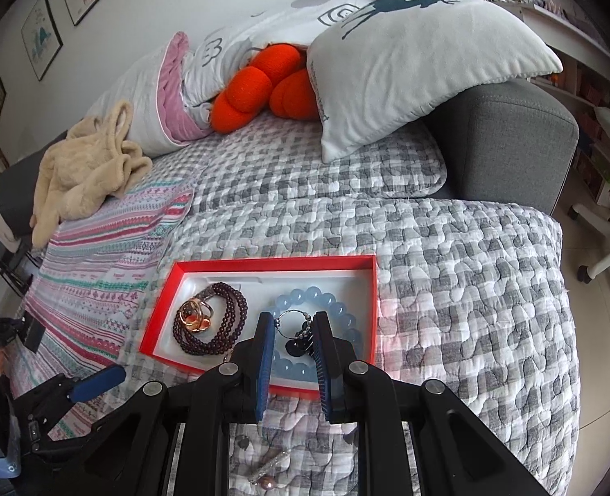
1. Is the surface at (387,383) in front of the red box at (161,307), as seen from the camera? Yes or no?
Yes.
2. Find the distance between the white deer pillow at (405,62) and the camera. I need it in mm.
About 231 mm.
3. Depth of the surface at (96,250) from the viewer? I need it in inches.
About 21.2 in.
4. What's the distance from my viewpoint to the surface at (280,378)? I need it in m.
About 0.143 m.
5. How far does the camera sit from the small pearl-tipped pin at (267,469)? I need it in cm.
About 13.1 cm.
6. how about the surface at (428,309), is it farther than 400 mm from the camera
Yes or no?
No.
